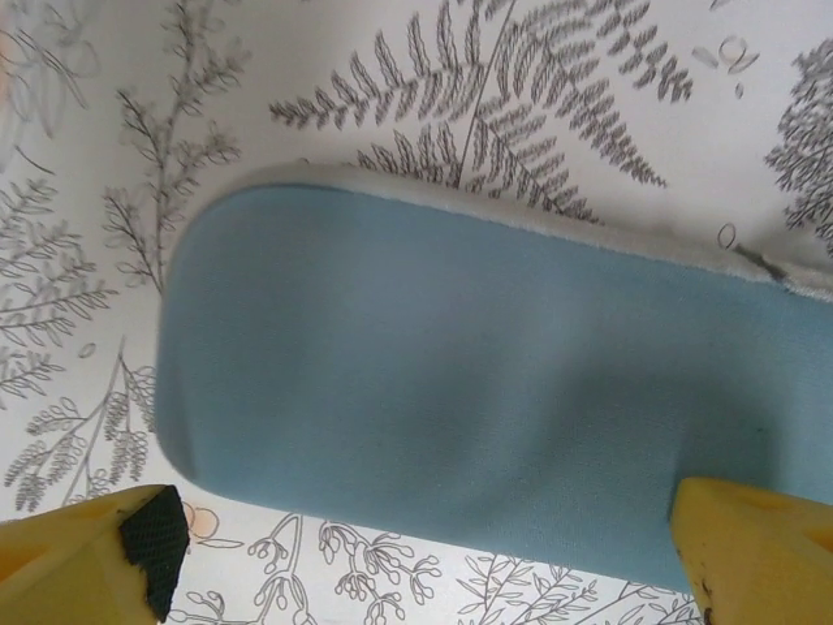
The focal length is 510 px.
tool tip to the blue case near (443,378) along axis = 3.1 cm
